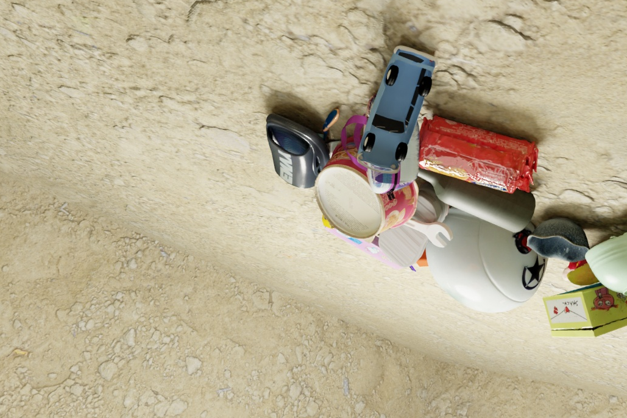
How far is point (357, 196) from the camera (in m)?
0.893
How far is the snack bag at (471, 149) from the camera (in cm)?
77.3
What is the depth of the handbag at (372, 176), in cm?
80.8
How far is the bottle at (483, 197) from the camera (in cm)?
89.3
